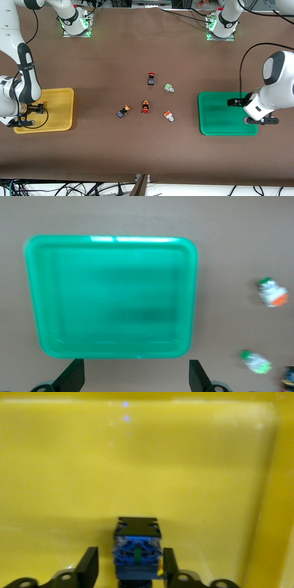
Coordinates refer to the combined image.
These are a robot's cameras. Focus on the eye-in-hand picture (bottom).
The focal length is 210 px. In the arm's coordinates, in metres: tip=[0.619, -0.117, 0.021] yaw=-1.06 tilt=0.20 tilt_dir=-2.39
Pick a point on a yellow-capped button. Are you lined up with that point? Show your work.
Yellow-capped button: pixel (135, 554)
Spot straight below the gripper: (131, 559)
Error right in the image ≈ 0.004 m
Error up in the image ≈ 0.008 m
Image right, in the arm's axes = (cos(yaw), sin(yaw)) = (cos(-1.06), sin(-1.06)) = (0.489, -0.872)
Image up, in the arm's axes = (-sin(yaw), cos(yaw)) = (0.872, 0.489)
Move = error right · image right + error up · image up = 0.004 · (0.489, -0.872) + 0.008 · (0.872, 0.489) = (0.009, 0.000) m
New position = tip + move = (0.619, -0.117) + (0.009, 0.000) = (0.628, -0.117) m
Length of the move = √(0.009² + 0.000²) = 0.009 m
Lined up (within 0.02 m)? 0.009 < 0.02, so yes
